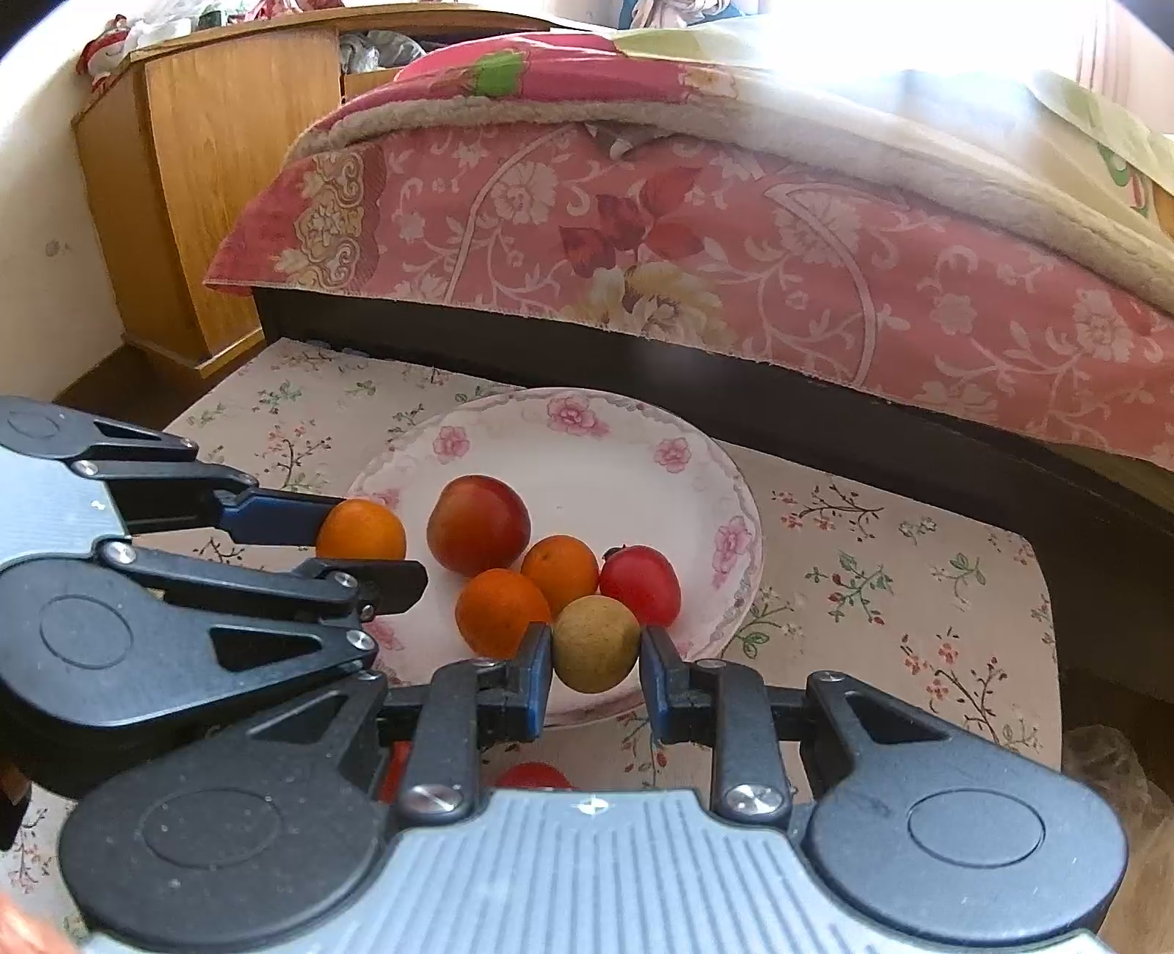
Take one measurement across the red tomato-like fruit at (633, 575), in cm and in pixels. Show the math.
Physical size ≈ 3.5 cm
Edge pixels: (607, 555), (680, 610)
Size in the image = √((680 − 607)² + (610 − 555)²) = 91 px
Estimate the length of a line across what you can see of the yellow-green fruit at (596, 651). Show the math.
Physical size ≈ 2.6 cm
Edge pixels: (596, 594), (596, 694)
Size in the image = 694 − 594 = 100 px
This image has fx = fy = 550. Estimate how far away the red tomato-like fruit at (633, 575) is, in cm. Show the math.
Distance = focal length × physical size / size in the image = 550 × 3.5 / 91 = 21.2 cm
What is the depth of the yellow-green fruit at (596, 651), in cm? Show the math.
Distance = focal length × physical size / size in the image = 550 × 2.6 / 100 = 14.3 cm
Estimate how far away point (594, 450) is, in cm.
27.9
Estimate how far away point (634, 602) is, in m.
0.198
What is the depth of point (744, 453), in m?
0.290
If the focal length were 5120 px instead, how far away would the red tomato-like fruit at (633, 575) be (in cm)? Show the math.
Distance = focal length × physical size / size in the image = 5120 × 3.5 / 91 = 196.9 cm
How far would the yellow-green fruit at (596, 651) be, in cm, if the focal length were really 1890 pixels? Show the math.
Distance = focal length × physical size / size in the image = 1890 × 2.6 / 100 = 49.1 cm
